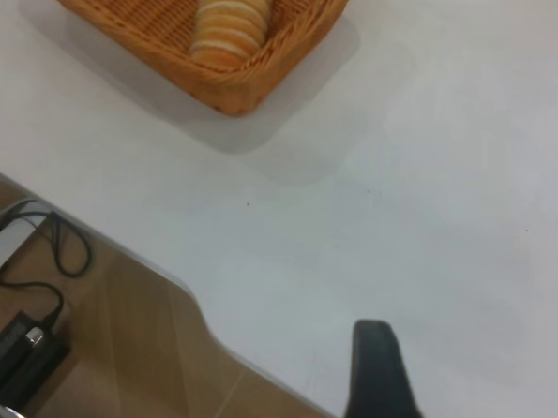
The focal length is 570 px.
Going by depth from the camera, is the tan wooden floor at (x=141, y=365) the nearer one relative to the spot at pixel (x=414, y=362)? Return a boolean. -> false
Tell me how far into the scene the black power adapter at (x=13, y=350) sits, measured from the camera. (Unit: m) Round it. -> Somewhere near 1.24 m.
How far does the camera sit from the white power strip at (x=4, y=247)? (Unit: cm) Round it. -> I'd say 138 cm.
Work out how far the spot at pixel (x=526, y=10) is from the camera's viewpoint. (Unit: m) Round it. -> The camera is 0.59 m from the spot at pixel (x=526, y=10).
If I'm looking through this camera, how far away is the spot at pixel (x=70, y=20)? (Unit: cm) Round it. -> The spot at pixel (x=70, y=20) sits about 55 cm away.
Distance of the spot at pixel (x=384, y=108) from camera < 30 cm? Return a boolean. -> false
